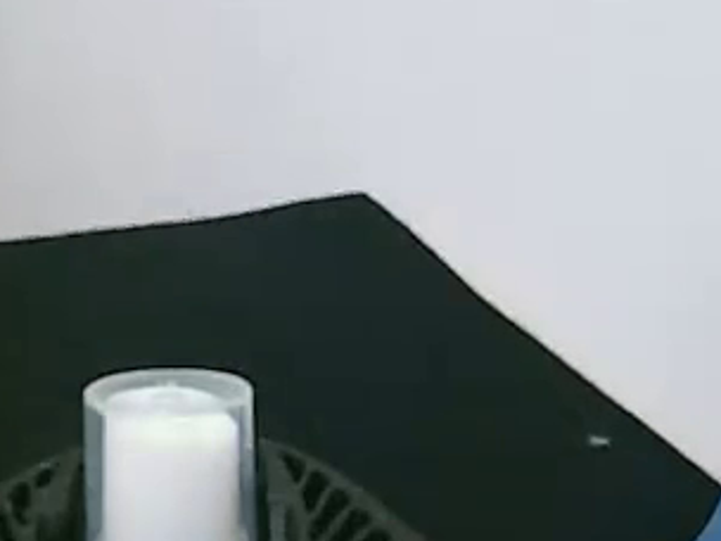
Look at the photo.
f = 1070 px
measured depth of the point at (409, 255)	498 millimetres
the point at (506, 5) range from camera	509 millimetres
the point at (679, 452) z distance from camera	429 millimetres
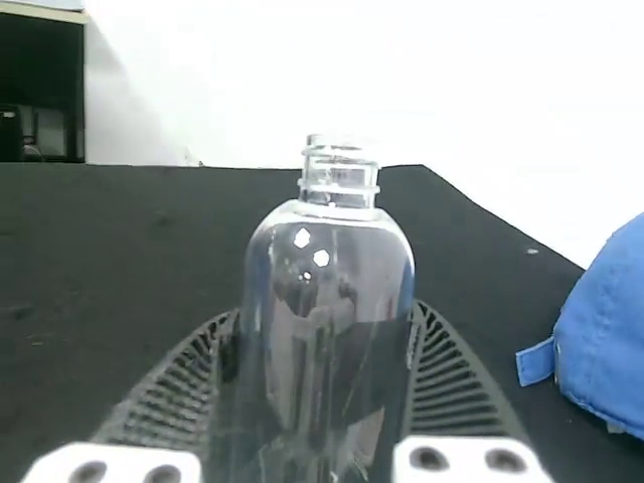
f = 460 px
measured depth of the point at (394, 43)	613 millimetres
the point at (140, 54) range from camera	1502 millimetres
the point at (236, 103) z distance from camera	1109 millimetres
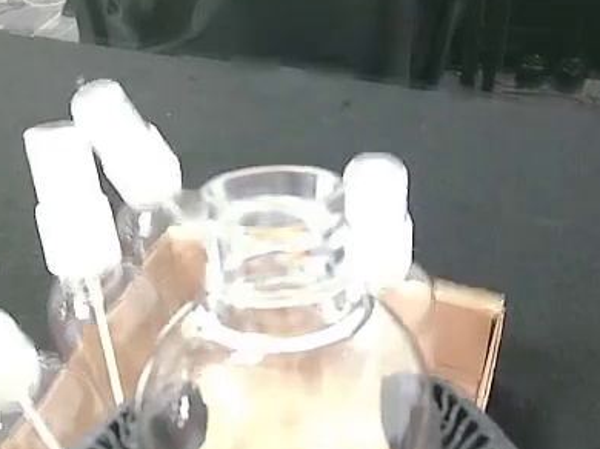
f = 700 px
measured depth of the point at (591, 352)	304 millimetres
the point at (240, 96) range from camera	447 millimetres
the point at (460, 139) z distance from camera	405 millimetres
